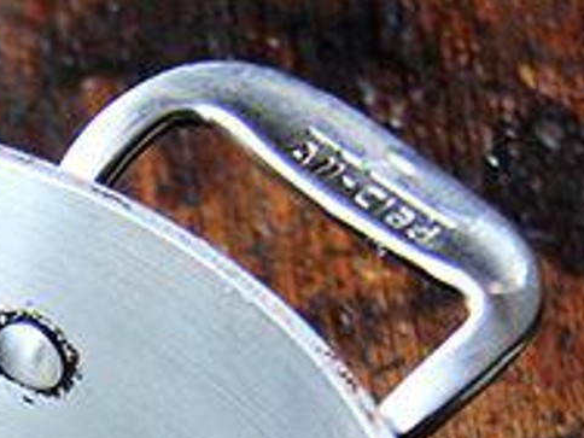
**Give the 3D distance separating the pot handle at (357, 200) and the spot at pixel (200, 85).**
3.2cm

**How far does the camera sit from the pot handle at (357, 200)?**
74.4cm

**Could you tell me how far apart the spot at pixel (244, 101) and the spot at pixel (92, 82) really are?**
15.7cm

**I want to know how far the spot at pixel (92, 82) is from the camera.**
90.8cm

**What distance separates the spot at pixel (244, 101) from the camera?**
75.4cm

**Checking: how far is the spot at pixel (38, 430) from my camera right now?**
82.6cm

